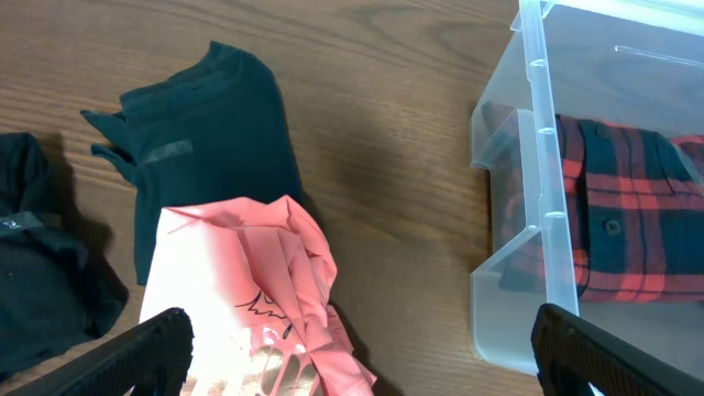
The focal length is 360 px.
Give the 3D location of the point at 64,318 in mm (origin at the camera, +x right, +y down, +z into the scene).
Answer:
(-177, 73, 215)

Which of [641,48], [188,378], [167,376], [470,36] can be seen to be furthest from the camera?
[470,36]

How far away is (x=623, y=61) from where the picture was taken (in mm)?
263

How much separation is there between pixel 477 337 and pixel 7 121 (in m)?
0.42

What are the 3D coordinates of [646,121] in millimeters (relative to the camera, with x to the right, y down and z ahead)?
(267, -71, 324)

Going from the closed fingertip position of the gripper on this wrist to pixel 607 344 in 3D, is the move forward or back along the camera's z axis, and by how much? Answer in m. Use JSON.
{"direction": "back", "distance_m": 0.027}

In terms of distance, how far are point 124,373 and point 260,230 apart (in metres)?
0.16

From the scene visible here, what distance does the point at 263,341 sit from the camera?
0.714 feet

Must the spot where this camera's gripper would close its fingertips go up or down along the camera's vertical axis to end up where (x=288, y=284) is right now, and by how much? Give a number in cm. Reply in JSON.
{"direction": "down", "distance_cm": 2.1}

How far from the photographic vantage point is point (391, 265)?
29.3 centimetres

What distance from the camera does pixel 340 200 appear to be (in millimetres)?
309

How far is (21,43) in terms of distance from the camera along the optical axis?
32.8 cm

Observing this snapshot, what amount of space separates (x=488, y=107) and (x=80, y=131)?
35.4 cm

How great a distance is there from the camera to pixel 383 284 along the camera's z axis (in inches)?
11.25

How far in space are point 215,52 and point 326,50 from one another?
0.11 metres

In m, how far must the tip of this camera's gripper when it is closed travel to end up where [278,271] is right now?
0.14

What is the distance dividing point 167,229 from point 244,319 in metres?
0.07

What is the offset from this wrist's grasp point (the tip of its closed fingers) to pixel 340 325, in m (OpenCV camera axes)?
(-0.009, 0.058, 0.163)

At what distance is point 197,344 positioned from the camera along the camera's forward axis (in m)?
0.22

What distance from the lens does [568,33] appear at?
0.25 meters

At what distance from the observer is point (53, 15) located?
344mm

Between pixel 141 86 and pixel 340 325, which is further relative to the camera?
pixel 141 86

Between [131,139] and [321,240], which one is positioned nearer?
[321,240]

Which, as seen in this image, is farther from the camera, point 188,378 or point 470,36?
point 470,36

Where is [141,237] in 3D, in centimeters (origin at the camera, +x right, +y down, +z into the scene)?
(-14.9, 2.7, 24.8)

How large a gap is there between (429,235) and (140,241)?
22.2 centimetres

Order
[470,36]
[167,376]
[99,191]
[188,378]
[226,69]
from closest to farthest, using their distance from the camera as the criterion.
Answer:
[167,376], [188,378], [99,191], [226,69], [470,36]
